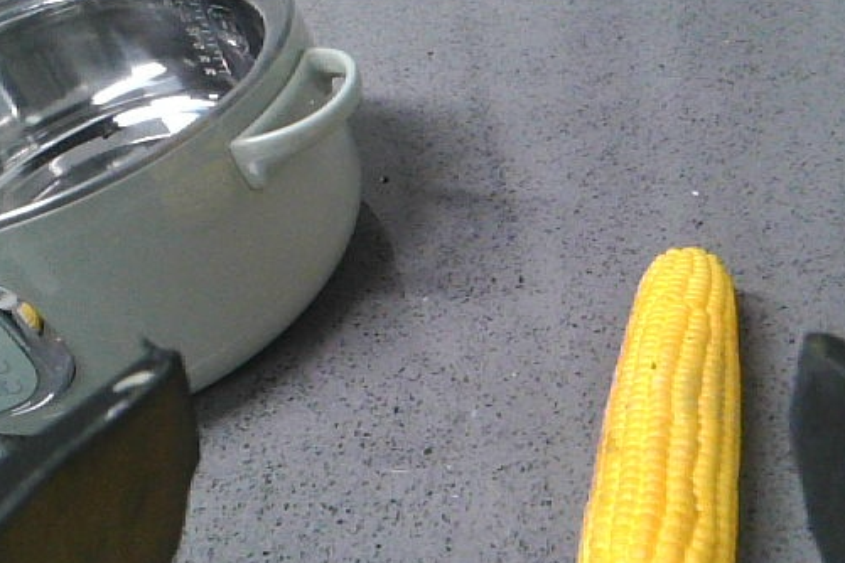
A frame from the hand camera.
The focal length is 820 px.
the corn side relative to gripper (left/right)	Right
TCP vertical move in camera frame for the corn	Down
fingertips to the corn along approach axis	10.5 cm
